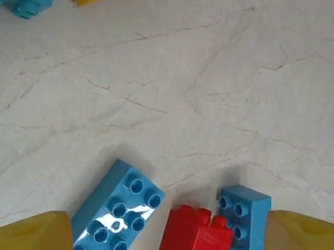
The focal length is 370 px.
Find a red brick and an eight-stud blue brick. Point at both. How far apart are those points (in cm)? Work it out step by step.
Red brick: pixel (193, 245), depth ≈ 22.2 cm
Eight-stud blue brick: pixel (115, 234), depth ≈ 20.7 cm
Difference across the image ≈ 4.7 cm
Depth difference = 22.2 − 20.7 = 1.5 cm
Straight-line distance = √(difference across the image² + depth difference²) = √(4.7² + 1.5²) = 4.9 cm
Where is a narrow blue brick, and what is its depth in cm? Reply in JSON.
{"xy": [245, 236], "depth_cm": 24.9}
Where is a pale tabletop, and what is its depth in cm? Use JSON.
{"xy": [264, 73], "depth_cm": 28.8}
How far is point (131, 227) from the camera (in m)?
0.207
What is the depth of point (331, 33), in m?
0.330
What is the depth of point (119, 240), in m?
0.205
